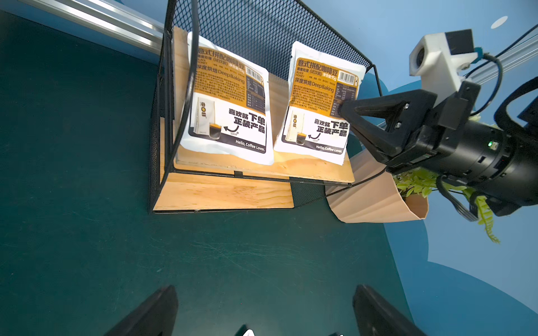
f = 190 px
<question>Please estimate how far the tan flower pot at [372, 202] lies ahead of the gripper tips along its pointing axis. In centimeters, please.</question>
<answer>27.7 centimeters</answer>
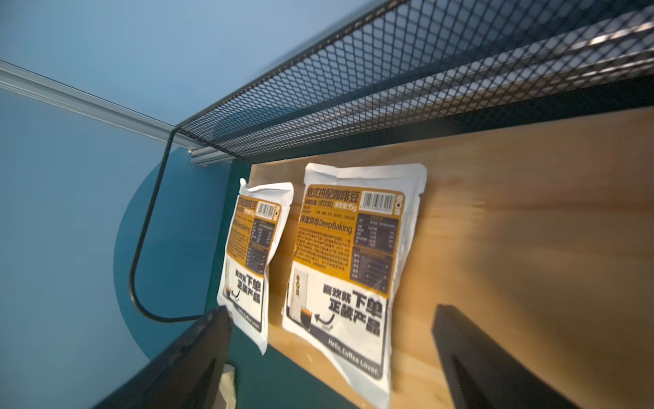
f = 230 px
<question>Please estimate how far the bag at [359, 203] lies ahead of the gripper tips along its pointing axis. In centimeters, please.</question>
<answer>6.6 centimeters</answer>
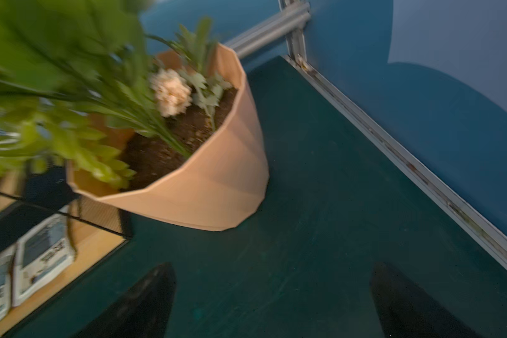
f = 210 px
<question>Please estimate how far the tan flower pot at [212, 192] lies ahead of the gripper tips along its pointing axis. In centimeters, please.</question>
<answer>11.8 centimeters</answer>
